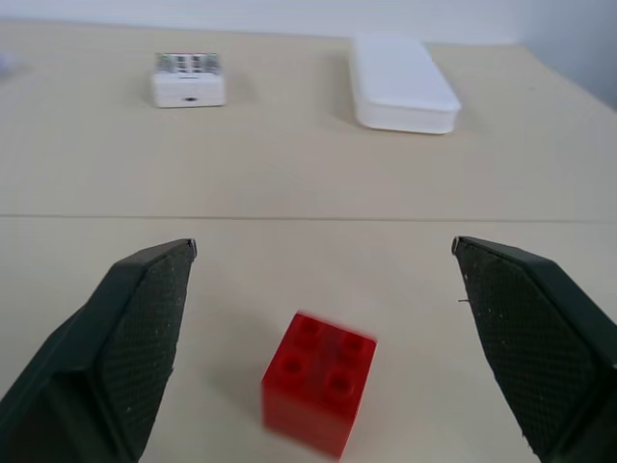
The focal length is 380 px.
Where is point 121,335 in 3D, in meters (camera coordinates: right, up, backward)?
(-0.030, -0.017, -0.061)

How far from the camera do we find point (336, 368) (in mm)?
128

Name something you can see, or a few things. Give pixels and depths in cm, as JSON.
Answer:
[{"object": "small studded red plastic cube", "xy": [317, 394], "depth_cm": 12.4}]

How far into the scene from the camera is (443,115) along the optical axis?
0.327 m

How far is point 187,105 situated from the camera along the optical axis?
346mm

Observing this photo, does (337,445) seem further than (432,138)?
No

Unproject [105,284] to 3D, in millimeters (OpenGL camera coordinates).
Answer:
(-36, -10, -69)

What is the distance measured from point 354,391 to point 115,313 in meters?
0.087

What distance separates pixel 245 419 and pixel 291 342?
37mm

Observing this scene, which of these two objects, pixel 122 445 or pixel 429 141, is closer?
pixel 122 445

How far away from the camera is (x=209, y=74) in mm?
330

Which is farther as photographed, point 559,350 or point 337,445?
point 337,445

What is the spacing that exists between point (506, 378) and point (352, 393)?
0.189 feet

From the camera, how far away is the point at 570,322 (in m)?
0.061

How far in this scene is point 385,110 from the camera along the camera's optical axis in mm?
325

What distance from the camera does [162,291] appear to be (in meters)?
0.080

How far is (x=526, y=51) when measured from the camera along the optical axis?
1.859ft
